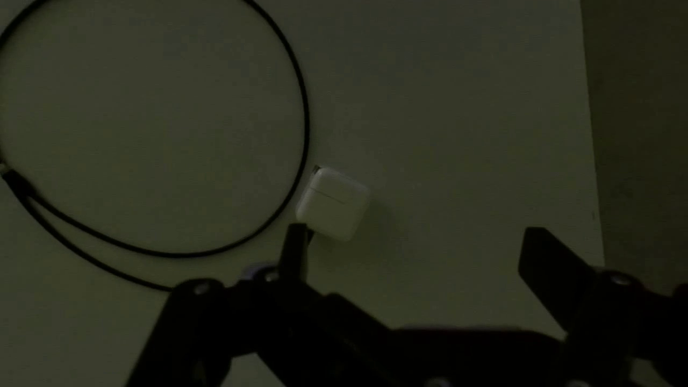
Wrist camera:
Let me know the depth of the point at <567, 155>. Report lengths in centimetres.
34.4 centimetres
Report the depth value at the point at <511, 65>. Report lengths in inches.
12.8 inches
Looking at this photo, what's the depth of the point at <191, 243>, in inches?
12.0 inches
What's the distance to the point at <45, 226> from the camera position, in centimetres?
28.3 centimetres
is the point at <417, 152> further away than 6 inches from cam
yes
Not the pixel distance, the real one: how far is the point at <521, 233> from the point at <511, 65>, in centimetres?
14.4 centimetres
